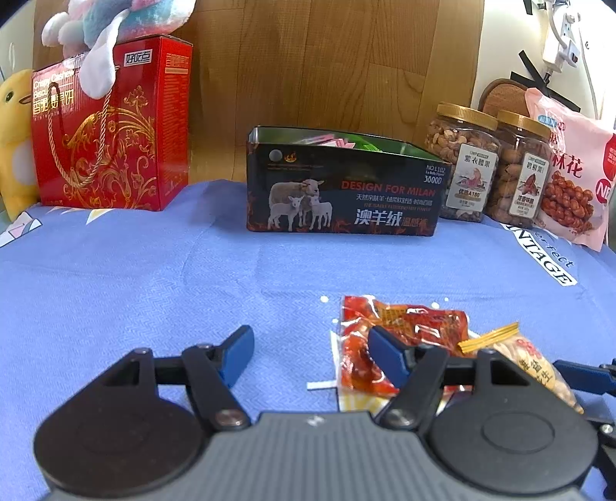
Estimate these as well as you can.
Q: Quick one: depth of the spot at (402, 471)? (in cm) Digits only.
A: 4.3
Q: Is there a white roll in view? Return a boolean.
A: false
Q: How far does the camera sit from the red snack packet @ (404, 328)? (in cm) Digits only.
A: 17.3
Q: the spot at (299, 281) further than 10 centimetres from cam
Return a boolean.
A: true
